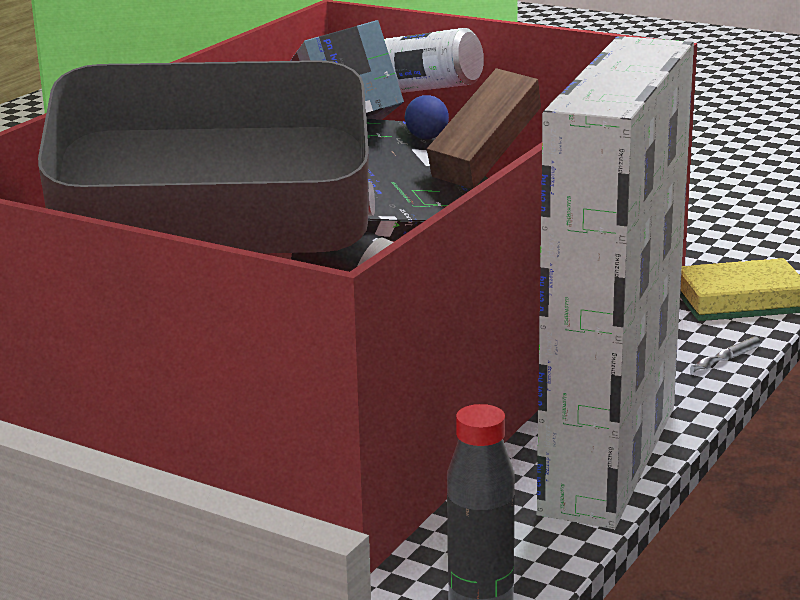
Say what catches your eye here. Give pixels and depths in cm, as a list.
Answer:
- sponge (740,289): 142.5 cm
- block (484,128): 138.5 cm

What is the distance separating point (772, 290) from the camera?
142.5 cm

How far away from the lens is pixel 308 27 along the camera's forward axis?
1.606m

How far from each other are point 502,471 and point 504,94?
1.679ft

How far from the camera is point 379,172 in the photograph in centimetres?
136.6

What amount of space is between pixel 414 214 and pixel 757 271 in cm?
34.4

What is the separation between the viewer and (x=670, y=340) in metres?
1.225

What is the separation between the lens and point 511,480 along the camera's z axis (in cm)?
99.8

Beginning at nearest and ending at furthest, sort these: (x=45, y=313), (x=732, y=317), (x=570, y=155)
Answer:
(x=570, y=155), (x=45, y=313), (x=732, y=317)

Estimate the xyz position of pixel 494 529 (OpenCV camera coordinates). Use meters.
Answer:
(0.059, 0.144, 1.001)

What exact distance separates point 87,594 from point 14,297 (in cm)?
34.6

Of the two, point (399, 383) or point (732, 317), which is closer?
point (399, 383)

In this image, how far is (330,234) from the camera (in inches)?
46.64

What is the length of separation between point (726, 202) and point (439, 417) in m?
0.680

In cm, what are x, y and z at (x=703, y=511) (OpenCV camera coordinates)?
(44.1, 30.7, 232.3)

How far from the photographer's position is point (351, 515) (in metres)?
1.054

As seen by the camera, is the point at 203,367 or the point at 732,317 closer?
the point at 203,367

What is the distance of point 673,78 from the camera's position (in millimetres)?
1104
